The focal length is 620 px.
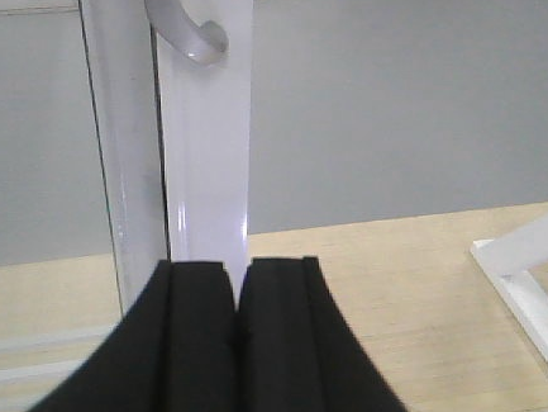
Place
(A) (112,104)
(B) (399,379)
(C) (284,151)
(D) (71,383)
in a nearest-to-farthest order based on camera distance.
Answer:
(D) (71,383), (A) (112,104), (B) (399,379), (C) (284,151)

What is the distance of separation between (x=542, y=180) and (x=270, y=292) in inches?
68.95

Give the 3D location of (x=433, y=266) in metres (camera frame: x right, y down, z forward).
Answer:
(0.341, 0.128, 1.392)

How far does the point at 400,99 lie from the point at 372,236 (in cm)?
73.0

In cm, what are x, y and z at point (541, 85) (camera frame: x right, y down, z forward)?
(89.2, -40.6, 214.1)

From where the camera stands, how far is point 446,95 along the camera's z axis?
6.766ft

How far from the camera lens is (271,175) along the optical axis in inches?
65.96

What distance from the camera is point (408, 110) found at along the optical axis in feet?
6.482

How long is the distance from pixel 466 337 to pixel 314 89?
3.514 feet

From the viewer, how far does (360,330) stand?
1251 millimetres

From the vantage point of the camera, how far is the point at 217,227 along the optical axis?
61.6 centimetres

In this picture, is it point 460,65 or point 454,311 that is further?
point 460,65

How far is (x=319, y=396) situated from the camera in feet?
0.268

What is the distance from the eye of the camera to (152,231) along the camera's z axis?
1.975 feet

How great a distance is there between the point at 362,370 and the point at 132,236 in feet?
1.748

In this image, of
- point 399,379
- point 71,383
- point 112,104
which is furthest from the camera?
point 399,379

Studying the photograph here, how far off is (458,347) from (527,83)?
1.251 meters

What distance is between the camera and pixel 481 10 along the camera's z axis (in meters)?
2.677

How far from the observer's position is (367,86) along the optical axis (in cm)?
209.6

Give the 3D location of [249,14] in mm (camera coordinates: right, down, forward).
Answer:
(-19, -151, 483)

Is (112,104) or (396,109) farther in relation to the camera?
(396,109)

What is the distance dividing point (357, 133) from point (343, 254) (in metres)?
0.557
